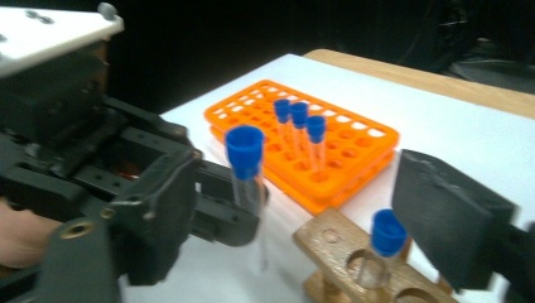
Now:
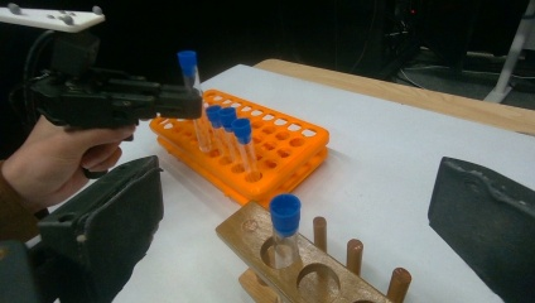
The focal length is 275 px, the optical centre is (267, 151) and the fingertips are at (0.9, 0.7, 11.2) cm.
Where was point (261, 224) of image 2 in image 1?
[344, 235]
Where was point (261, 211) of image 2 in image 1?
[342, 221]
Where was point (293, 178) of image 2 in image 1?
[358, 181]
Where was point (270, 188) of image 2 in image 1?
[337, 191]
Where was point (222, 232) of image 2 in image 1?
[300, 240]
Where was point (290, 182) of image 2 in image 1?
[355, 185]
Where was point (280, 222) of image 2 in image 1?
[386, 241]
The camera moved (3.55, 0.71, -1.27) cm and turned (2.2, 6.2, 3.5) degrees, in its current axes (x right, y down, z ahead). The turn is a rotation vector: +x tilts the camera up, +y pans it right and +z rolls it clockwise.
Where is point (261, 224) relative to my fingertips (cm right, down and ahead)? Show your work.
Match in image 1: (344, 235)
Lens distortion: small
Without the rotation = (344, 235) rotated by (-2.2, -6.2, -3.5) degrees = (319, 241)
Parallax in x = 319 - 261 = 58 px
Pixels from centre = 319 - 267 = 52 px
Depth = (focal length · move right - pixels from centre · move ahead) / parallax = (275 · 3.55 - 52 · (-1.27)) / 58 = (976.25 - (-66.04)) / 58 = 1042.29 / 58 = 18.0 cm
Right of the camera = (x - centre x) · depth / focal length = (261 - 267) · 18.0 / 275 = -0.4 cm
Down from the camera = (y - centre y) · depth / focal length = (224 - 151) · 18.0 / 275 = 4.8 cm
Offset = (right, down, depth) - fingertips = (-0.4, 4.8, 18.0) - (0.9, 0.7, 11.2) = (-1.3, 4.1, 6.8) cm
Between the fingers? no
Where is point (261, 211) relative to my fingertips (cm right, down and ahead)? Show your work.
Match in image 1: (342, 221)
Lens distortion: small
Without the rotation = (342, 221) rotated by (-2.2, -6.2, -3.5) degrees = (316, 227)
Parallax in x = 316 - 261 = 55 px
Pixels from centre = 316 - 267 = 49 px
Depth = (focal length · move right - pixels from centre · move ahead) / parallax = (275 · 3.55 - 49 · (-1.27)) / 55 = (976.25 - (-62.23)) / 55 = 1038.48 / 55 = 18.9 cm
Right of the camera = (x - centre x) · depth / focal length = (261 - 267) · 18.9 / 275 = -0.4 cm
Down from the camera = (y - centre y) · depth / focal length = (211 - 151) · 18.9 / 275 = 4.1 cm
Offset = (right, down, depth) - fingertips = (-0.4, 4.1, 18.9) - (0.9, 0.7, 11.2) = (-1.3, 3.4, 7.7) cm
Between the fingers? no
